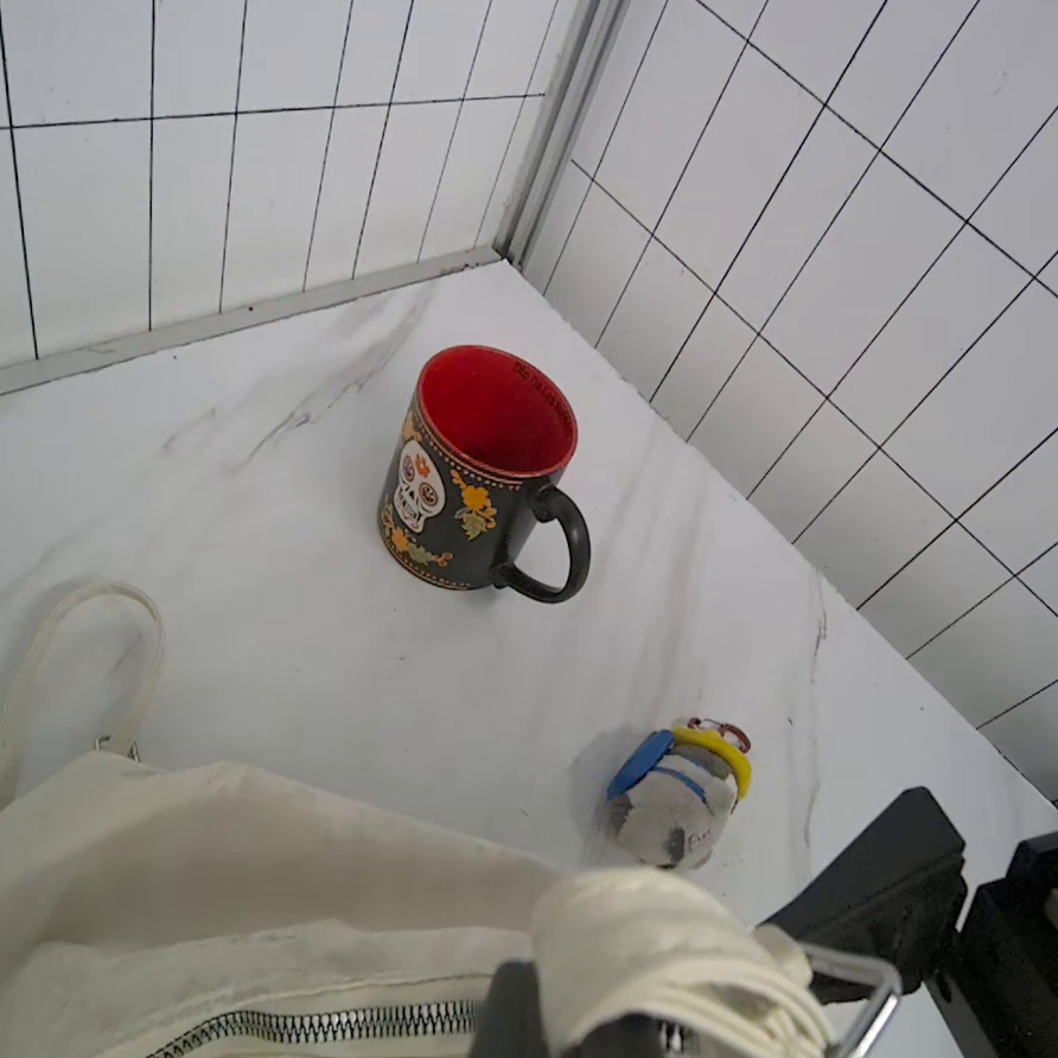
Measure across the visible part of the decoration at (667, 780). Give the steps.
Actual span ≈ 6.2 cm
Edge pixels: (629, 757), (728, 819)
Span in the image = √((728 − 629)² + (819 − 757)²) = 117 px
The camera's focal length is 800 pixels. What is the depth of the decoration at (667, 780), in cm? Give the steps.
Distance = focal length × actual span ÷ span in the image = 800 × 6.2 ÷ 117 = 42.4 cm
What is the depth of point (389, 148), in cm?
61.6
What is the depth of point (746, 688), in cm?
57.5
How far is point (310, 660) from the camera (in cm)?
45.6
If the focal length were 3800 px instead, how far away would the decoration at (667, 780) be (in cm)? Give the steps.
Distance = focal length × actual span ÷ span in the image = 3800 × 6.2 ÷ 117 = 201.4 cm
